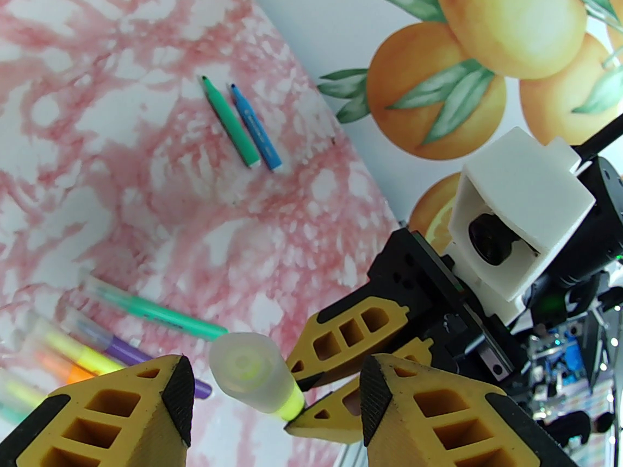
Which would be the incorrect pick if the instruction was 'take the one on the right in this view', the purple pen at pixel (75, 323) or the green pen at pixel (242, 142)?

the purple pen

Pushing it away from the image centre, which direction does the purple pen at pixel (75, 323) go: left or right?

left

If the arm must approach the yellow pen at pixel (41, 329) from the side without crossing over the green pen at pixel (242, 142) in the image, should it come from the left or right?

left

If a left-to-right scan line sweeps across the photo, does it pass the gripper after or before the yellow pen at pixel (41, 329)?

after

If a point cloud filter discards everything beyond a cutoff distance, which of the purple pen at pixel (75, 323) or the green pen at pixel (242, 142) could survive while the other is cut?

the purple pen

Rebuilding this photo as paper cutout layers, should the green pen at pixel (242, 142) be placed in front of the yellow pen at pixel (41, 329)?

no

